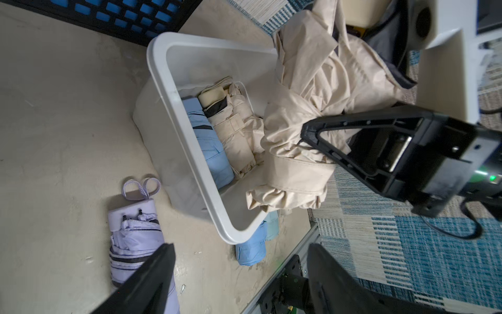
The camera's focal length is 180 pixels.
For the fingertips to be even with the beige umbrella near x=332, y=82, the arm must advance 0.089 metres.
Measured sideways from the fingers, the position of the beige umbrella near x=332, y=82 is 0.073 metres to the right.
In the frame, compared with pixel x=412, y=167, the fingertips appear lower.
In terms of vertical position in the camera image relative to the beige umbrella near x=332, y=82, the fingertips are further down.
